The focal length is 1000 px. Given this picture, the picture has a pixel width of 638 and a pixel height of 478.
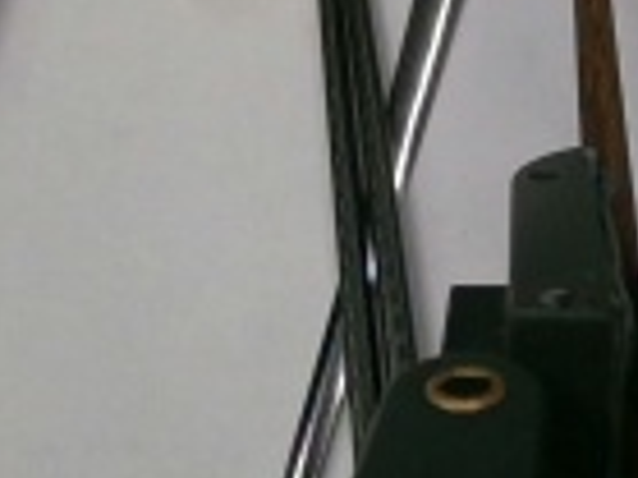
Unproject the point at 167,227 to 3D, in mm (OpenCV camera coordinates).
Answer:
(-26, -2, 189)

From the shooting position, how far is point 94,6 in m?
0.22

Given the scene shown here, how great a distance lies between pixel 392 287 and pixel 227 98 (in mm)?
56

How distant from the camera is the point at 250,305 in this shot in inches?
6.98

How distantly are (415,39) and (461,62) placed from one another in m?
0.01

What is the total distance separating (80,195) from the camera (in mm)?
198

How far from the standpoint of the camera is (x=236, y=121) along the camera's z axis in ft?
0.64

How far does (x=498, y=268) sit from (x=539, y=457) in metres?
0.11

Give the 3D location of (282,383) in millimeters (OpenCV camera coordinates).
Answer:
(-5, 23, 169)

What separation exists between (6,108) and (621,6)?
0.12m

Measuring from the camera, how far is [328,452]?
0.16 m

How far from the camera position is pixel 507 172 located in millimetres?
175

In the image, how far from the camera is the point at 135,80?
20.8 centimetres

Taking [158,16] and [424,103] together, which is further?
[158,16]

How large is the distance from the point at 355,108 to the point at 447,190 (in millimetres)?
24

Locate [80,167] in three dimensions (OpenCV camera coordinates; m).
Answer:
(-0.044, -0.014, 0.201)

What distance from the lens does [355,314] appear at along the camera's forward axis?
168 mm

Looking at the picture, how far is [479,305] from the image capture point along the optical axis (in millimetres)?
87
